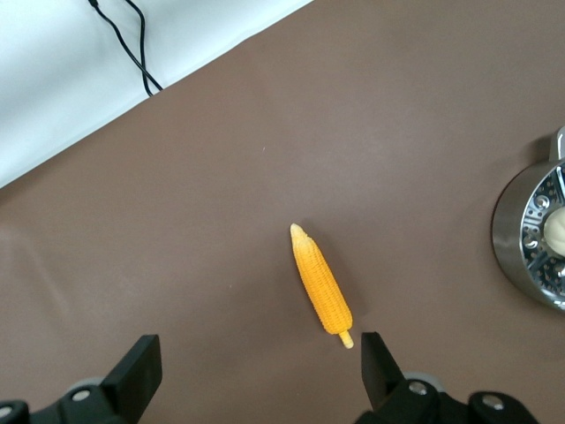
How far should I advance the hand so its fingertips are level with the corn?
=> 13.5 in ahead.
How far is the corn laterally from where the fingertips are?
=> From here, 2.8 in right.
